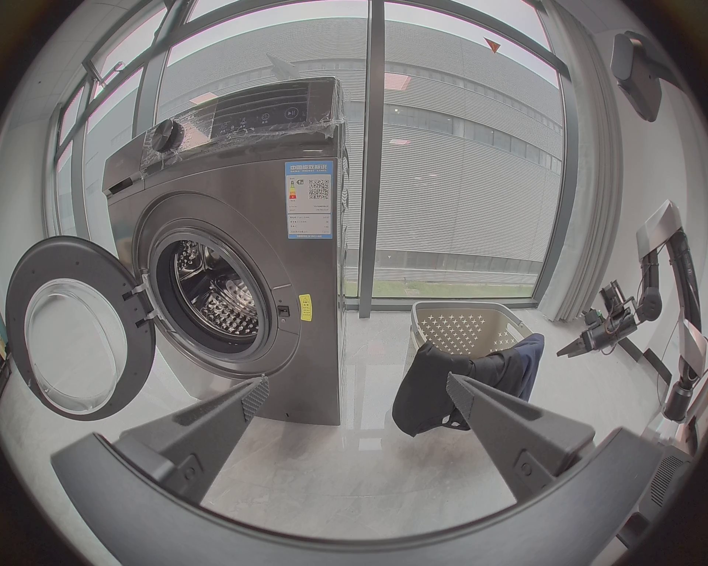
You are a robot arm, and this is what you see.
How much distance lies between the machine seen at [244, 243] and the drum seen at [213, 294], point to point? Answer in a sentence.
It comes to 51.6 centimetres.
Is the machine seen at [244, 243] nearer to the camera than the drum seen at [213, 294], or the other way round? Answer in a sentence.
Pretty sure it's the machine.
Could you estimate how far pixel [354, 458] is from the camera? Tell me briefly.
Estimated at 44.3 centimetres.
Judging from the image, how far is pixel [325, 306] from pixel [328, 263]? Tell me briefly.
Somewhere around 7.8 centimetres.
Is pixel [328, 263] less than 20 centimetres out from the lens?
No
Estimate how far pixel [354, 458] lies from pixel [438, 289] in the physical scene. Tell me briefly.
roughly 107.6 centimetres
